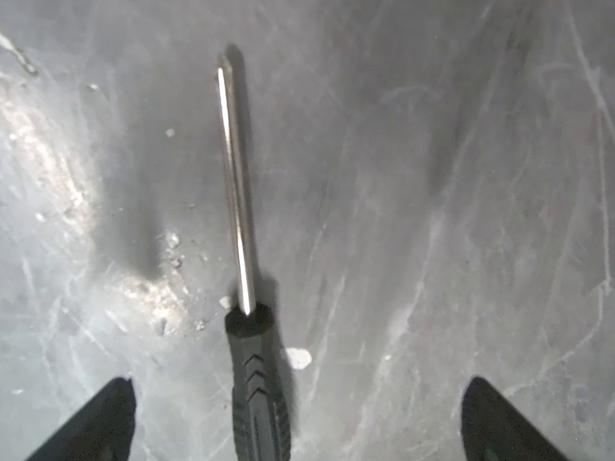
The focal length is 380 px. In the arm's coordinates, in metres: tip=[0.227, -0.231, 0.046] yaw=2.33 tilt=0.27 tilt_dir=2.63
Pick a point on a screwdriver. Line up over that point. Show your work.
Screwdriver: pixel (244, 268)
Going straight down, the gripper lands at: (277, 319)
Gap right in the picture ≈ -0.008 m
Gap up in the picture ≈ 0.016 m
Picture right, in the arm's axes = (cos(yaw), sin(yaw)) = (cos(2.33), sin(2.33)) = (-0.688, 0.725)
Picture up, in the arm's axes = (-sin(yaw), cos(yaw)) = (-0.725, -0.688)
Move = gap right · picture right + gap up · picture up = -0.008 · (-0.688, 0.725) + 0.016 · (-0.725, -0.688) = (-0.006, -0.017) m
Goal = tip + move = (0.227, -0.231) + (-0.006, -0.017) = (0.221, -0.248) m
Length of the move = √((-0.006)² + (-0.017)²) = 0.018 m
Lined up to begin with (within 0.02 m)? 0.018 < 0.02, so yes
